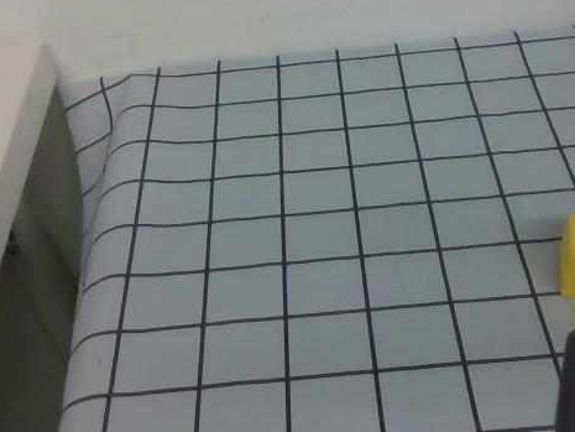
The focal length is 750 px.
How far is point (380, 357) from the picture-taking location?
437mm

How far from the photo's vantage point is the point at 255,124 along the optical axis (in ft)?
1.981

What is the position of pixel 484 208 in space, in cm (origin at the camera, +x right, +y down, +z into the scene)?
(13.5, -0.5, 51.2)

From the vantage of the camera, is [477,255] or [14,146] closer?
[477,255]

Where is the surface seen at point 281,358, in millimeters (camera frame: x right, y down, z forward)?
(-3, 83, 445)

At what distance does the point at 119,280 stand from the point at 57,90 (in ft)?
0.832

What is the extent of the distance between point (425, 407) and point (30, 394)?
2.028 feet

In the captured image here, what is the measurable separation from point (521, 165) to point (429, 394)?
0.668ft

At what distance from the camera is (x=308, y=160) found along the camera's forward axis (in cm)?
56.6

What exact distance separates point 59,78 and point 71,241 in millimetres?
176

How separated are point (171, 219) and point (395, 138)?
0.180 m

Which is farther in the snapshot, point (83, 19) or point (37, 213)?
point (37, 213)

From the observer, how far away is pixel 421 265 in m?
0.482

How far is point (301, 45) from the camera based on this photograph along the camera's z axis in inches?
25.96

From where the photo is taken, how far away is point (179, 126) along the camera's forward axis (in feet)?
2.002

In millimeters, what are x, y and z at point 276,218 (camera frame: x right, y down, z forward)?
(-8, 2, 526)

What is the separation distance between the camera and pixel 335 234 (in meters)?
0.509

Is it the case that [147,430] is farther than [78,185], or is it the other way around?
[78,185]

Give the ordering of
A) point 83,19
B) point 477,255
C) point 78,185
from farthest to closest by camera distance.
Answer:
point 78,185 → point 83,19 → point 477,255

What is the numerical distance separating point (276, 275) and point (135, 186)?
14.2 centimetres

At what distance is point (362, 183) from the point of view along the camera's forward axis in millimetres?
542

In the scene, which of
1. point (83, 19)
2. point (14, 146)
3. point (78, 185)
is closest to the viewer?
point (14, 146)

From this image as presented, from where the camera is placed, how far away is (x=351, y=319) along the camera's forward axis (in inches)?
18.06
